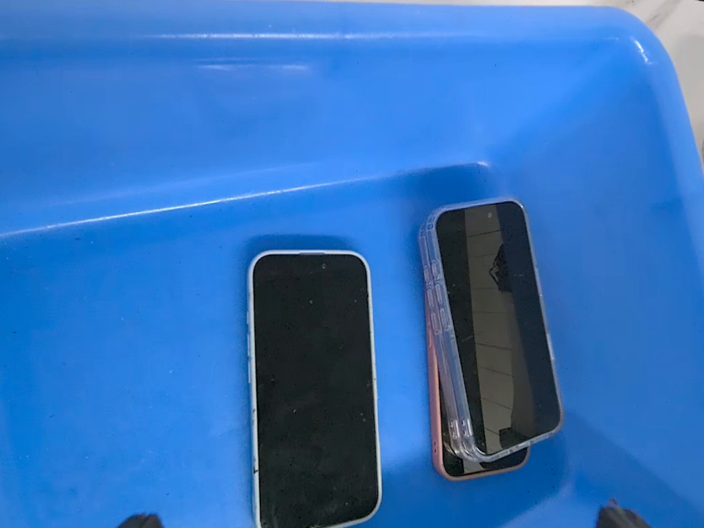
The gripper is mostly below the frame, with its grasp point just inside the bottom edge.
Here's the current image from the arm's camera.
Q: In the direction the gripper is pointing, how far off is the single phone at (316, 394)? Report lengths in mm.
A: Around 146 millimeters.
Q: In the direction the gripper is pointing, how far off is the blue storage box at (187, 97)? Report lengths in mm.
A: Around 123 millimeters.
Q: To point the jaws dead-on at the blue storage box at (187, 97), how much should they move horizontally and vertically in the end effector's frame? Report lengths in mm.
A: Left 67 millimeters, up 65 millimeters.
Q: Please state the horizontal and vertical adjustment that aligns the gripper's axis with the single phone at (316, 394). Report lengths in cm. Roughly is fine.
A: Left 3 centimeters, down 9 centimeters.
